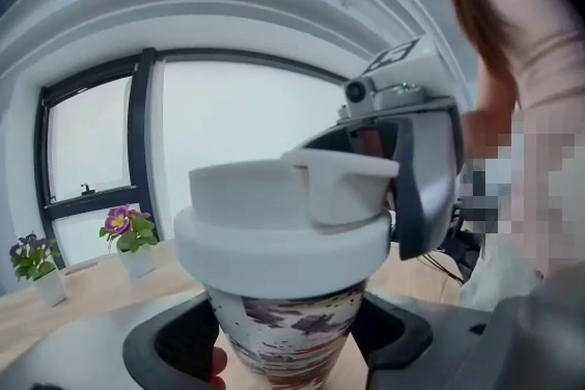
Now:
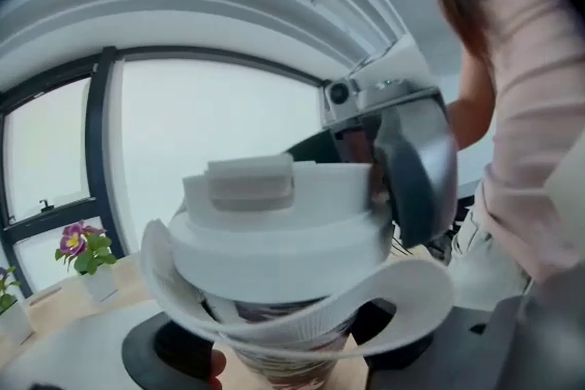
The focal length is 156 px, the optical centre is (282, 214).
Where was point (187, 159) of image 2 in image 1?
[224, 156]
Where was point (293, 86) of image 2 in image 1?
[328, 89]
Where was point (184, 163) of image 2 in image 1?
[221, 160]
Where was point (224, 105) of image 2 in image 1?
[261, 106]
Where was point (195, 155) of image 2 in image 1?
[232, 153]
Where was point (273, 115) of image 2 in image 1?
[308, 118]
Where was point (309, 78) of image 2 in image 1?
[341, 80]
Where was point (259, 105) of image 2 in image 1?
[295, 107]
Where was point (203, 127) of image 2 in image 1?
[241, 127]
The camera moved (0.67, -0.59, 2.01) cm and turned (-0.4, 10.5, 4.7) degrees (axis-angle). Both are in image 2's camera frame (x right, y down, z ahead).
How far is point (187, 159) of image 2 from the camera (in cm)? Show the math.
In image 1: (224, 156)
Lens distortion: too large to triangulate
Depth ≈ 80.9 cm
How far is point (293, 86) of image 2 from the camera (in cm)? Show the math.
In image 1: (328, 89)
Lens distortion: too large to triangulate
Depth ≈ 106.8 cm
